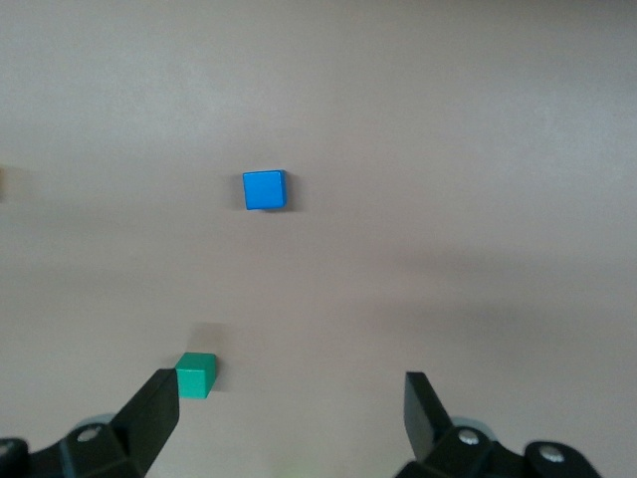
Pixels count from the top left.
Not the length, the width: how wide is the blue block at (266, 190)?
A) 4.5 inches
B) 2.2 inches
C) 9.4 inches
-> B)
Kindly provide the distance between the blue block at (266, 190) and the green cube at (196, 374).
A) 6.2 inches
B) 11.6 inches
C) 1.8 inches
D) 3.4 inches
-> B)
